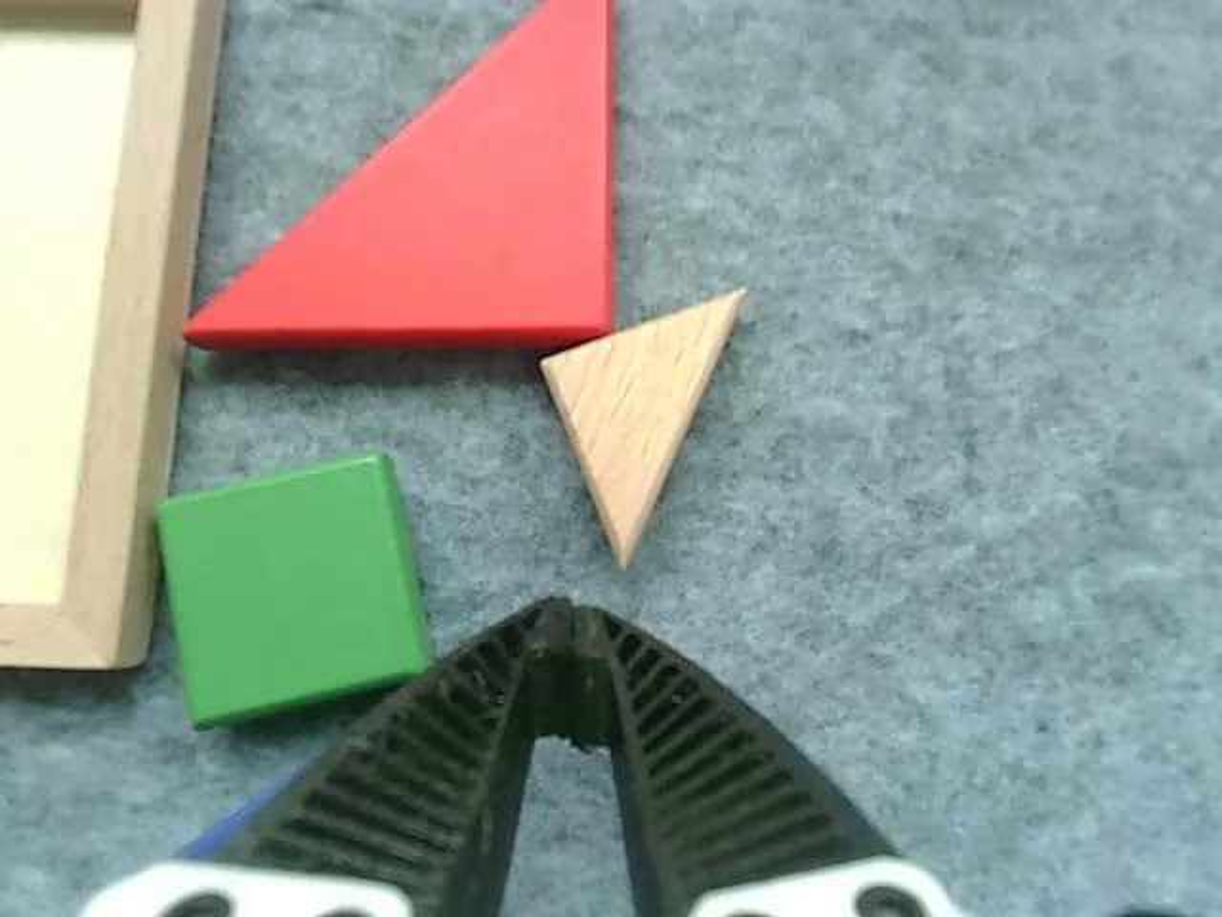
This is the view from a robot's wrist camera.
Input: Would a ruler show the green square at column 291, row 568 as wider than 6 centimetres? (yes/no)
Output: no
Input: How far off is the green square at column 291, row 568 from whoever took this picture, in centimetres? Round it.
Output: approximately 13 centimetres
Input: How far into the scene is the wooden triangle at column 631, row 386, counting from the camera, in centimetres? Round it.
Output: approximately 13 centimetres
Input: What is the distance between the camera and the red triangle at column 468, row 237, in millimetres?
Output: approximately 136 millimetres
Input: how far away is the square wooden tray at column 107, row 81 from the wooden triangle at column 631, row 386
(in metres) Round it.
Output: approximately 0.11 metres
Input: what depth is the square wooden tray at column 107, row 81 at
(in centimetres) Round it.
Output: approximately 15 centimetres
